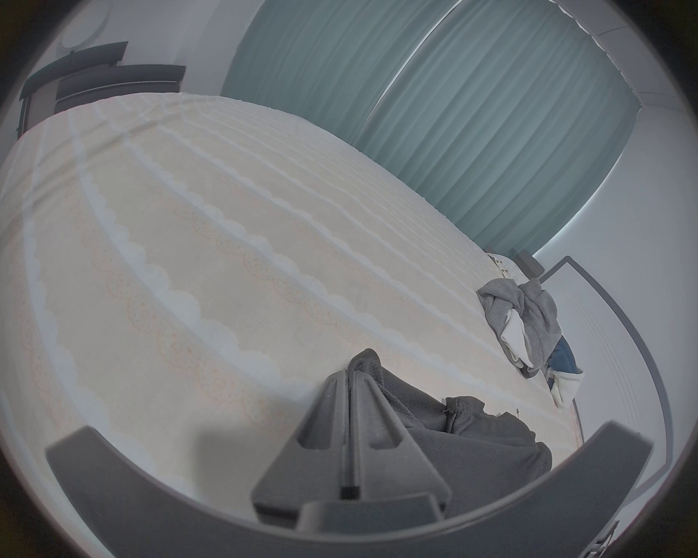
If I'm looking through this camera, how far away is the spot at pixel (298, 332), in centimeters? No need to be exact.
about 12 cm
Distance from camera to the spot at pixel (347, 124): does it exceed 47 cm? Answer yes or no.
yes
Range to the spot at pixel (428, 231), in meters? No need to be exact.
about 0.49 m
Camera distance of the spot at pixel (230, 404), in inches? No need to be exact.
about 3 in
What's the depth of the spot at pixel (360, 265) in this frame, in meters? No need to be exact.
about 0.21 m
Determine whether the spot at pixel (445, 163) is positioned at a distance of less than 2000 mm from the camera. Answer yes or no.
yes
